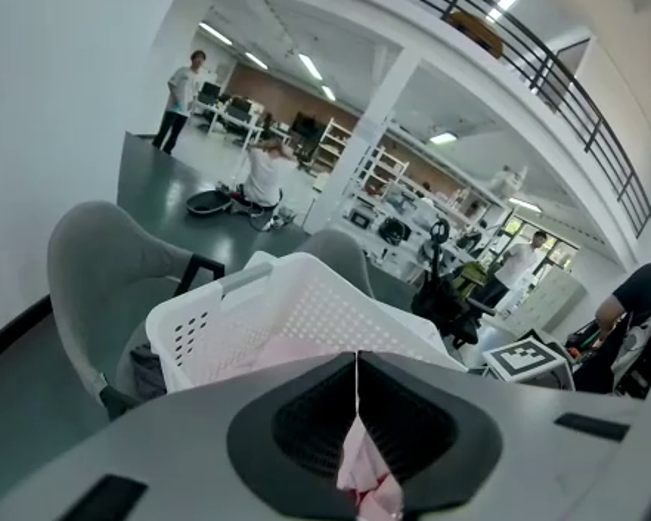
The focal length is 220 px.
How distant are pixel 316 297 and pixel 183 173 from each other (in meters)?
3.032

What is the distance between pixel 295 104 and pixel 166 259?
6006mm

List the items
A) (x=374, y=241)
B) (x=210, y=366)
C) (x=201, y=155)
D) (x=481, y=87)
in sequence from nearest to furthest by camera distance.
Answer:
(x=210, y=366) < (x=481, y=87) < (x=374, y=241) < (x=201, y=155)

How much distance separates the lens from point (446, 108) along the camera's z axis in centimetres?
274.5

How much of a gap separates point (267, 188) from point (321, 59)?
11.666 ft

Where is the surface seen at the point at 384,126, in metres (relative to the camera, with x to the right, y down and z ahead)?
(0.601, -1.429, 2.056)

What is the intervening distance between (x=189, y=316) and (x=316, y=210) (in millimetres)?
2467

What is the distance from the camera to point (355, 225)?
275.7 cm

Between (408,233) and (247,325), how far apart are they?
2.853 metres

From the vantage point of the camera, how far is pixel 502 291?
2.269m

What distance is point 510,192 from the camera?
6.856ft

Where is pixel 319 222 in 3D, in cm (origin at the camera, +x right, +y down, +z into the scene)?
(-7.6, -46.1, 266.3)

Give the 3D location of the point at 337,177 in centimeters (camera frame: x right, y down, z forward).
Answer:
(11.7, -91.1, 234.8)

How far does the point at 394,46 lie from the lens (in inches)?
66.89

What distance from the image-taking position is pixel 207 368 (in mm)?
280

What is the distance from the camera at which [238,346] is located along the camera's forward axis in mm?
329

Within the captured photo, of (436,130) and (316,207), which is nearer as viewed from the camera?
(316,207)

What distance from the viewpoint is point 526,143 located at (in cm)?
177.0

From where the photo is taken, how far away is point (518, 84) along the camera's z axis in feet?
4.568

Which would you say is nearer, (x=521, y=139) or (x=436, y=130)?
(x=521, y=139)

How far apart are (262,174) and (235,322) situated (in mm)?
2284

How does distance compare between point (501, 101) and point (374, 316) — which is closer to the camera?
point (374, 316)

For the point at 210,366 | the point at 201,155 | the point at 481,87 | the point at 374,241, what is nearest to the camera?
the point at 210,366
